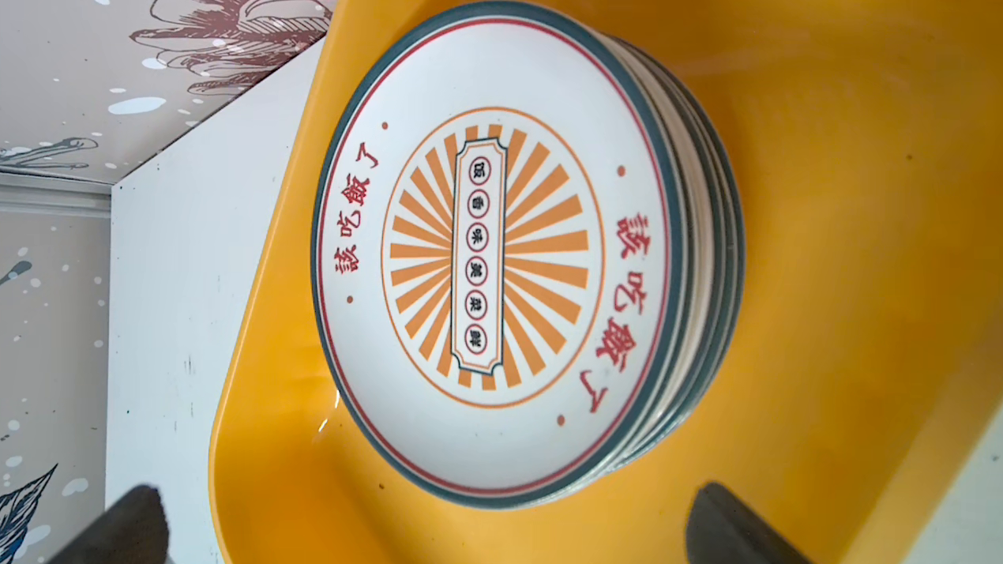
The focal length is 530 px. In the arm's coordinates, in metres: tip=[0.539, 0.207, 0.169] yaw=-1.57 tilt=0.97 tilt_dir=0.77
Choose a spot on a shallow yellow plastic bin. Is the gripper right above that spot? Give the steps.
Shallow yellow plastic bin: at (903, 151)
Spot straight below the gripper: (650, 425)
Offset right in the picture ~ 0.065 m
Offset up in the picture ~ 0.078 m
Picture right, in the arm's axes = (cos(yaw), sin(yaw)) = (cos(-1.57), sin(-1.57)) = (0.001, -1.000)
Picture up, in the arm's axes = (-sin(yaw), cos(yaw)) = (1.000, 0.001)
Move = offset right * picture right + offset up * picture up = 0.065 * (0.001, -1.000) + 0.078 * (1.000, 0.001) = (0.078, -0.065) m
Target = tip + move = (0.539, 0.207) + (0.078, -0.065) = (0.617, 0.142) m
Distance to move = sqrt(0.078**2 + (-0.065)**2) = 0.102 m
Lined up (within 0.02 m)? 0.102 >= 0.02, so no
